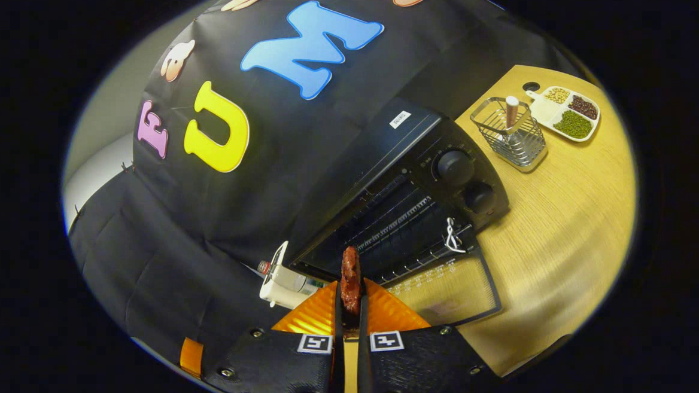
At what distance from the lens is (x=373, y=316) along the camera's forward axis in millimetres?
82

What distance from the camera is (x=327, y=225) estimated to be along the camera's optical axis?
229 mm

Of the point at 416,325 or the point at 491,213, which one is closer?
the point at 416,325

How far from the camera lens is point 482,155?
16.4 cm

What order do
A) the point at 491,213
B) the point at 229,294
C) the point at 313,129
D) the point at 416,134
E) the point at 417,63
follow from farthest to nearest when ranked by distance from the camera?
the point at 229,294
the point at 313,129
the point at 417,63
the point at 491,213
the point at 416,134

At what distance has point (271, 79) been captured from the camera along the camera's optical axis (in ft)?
1.35

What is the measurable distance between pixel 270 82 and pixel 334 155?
1.048 feet

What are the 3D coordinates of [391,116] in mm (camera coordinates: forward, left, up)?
(253, -61, 131)

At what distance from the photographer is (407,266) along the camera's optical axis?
0.26m

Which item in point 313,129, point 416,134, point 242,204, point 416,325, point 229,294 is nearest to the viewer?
point 416,325

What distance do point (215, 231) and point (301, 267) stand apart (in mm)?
757

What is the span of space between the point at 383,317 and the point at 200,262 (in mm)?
1277

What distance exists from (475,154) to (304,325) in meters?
0.21

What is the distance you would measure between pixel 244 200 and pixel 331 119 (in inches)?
18.60

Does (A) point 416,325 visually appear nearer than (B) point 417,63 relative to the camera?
Yes

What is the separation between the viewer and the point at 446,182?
0.588 feet

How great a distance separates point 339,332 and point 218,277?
4.145ft

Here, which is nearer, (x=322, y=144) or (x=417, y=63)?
(x=417, y=63)

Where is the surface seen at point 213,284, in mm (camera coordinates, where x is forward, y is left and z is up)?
(883, 870, -633)

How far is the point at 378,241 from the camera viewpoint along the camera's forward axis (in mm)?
381

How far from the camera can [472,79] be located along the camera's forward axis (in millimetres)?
350

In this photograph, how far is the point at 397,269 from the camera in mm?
275

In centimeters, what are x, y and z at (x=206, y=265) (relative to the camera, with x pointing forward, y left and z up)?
(86.8, 87.6, -47.6)
